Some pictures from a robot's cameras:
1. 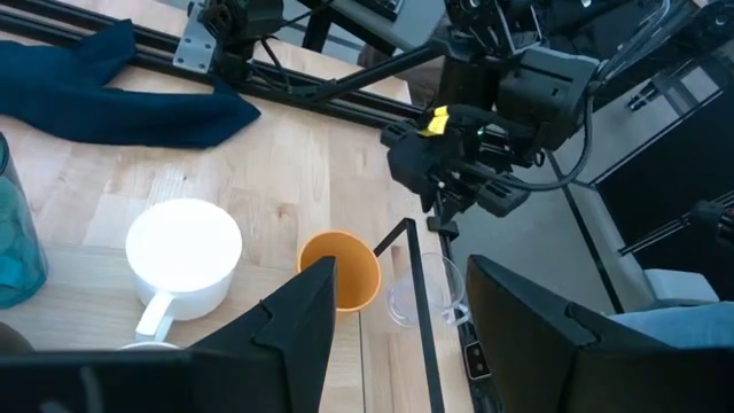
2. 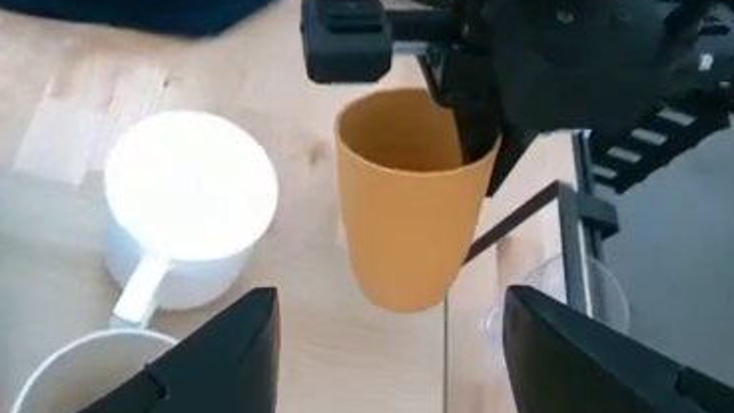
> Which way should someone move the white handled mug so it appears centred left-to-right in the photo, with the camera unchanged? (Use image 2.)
right
